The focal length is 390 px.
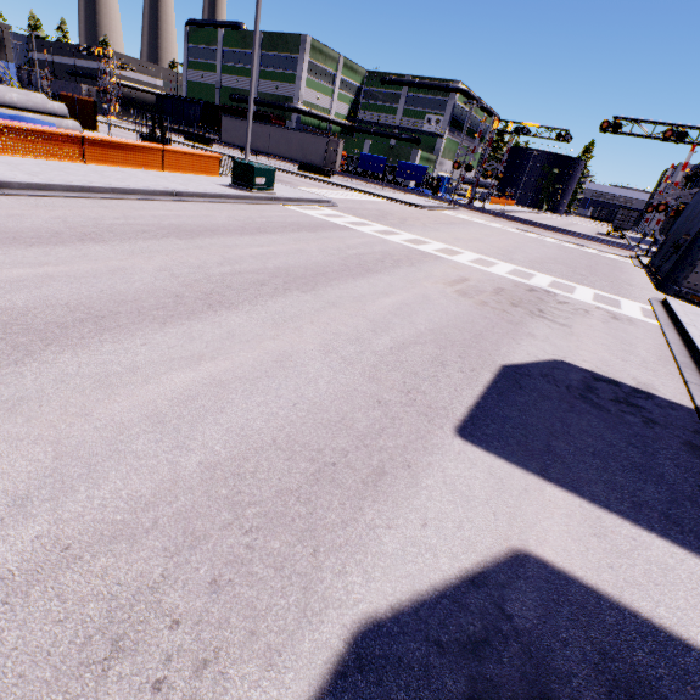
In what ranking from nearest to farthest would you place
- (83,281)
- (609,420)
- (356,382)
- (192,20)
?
(356,382) → (609,420) → (83,281) → (192,20)

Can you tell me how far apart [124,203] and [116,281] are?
661 cm

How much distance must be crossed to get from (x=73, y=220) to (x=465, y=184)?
7652 centimetres

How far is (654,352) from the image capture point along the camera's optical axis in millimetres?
8960

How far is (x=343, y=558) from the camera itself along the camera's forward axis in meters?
2.70

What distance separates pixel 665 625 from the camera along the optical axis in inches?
110

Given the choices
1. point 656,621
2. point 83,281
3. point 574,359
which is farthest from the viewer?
point 574,359

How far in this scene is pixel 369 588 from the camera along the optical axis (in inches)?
100

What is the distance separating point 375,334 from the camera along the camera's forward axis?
6.48m

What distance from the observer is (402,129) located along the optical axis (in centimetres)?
6172

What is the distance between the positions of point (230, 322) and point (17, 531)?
3.72 metres

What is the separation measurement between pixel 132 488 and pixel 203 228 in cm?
920

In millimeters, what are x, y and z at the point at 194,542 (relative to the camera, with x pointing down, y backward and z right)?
(1300, -2551, -1054)

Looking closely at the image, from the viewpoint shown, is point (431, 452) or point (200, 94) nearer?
point (431, 452)

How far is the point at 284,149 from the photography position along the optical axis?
133ft

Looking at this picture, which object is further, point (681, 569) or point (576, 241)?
point (576, 241)

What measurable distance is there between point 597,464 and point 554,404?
4.05 feet

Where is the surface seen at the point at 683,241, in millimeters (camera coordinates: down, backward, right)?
(-1293, -4871, 4000)

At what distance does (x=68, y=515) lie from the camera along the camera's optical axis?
252cm

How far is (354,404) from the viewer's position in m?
4.47

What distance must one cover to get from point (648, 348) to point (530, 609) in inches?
343

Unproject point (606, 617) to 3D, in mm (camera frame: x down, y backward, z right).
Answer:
(1890, -2745, 1805)
